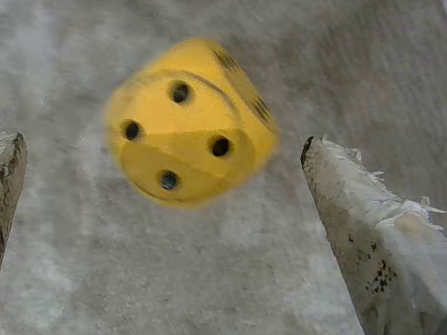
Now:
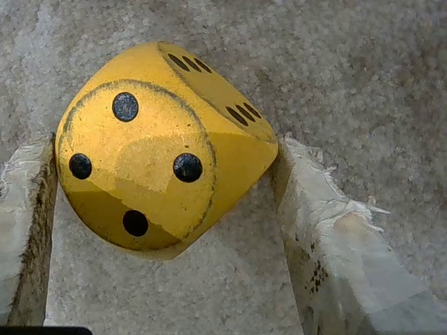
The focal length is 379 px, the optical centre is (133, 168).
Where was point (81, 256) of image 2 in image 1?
[83, 210]
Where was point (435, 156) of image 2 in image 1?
[342, 110]
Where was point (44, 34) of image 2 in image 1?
[39, 29]
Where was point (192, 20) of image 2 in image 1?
[158, 14]
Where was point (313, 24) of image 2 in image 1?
[250, 14]
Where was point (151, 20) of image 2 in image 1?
[125, 14]
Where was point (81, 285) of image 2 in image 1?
[84, 233]
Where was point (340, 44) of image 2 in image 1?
[270, 29]
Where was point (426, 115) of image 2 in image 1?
[335, 79]
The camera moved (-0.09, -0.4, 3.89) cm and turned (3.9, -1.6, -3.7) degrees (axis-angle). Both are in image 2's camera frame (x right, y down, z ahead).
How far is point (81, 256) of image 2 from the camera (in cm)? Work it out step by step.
Same point in image 1: (83, 210)
Lens distortion: small
Without the rotation = (83, 210) rotated by (-3.9, 1.6, 3.7) degrees = (90, 233)
Shift in y = 233 - 256 = -23 px
Pixels from centre = 233 - 168 = 65 px
Depth = (focal length * move down - pixels from centre * move ahead) / shift = (379 * (-0.4) - 65 * 3.89) / (-23) = (-151.6 - 252.85) / (-23) = -404.45 / (-23) = 17.6 cm
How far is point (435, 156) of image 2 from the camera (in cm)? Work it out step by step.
Same point in image 1: (342, 110)
Lens distortion: small
Without the rotation = (342, 110) rotated by (-3.9, 1.6, 3.7) degrees = (357, 149)
Shift in x = 357 - 435 = -78 px
Pixels from centre = 357 - 133 = 224 px
Depth = (focal length * move right - pixels from centre * move ahead) / shift = (379 * (-0.09) - 224 * 3.89) / (-78) = (-34.11 - 871.36) / (-78) = -905.47 / (-78) = 11.6 cm
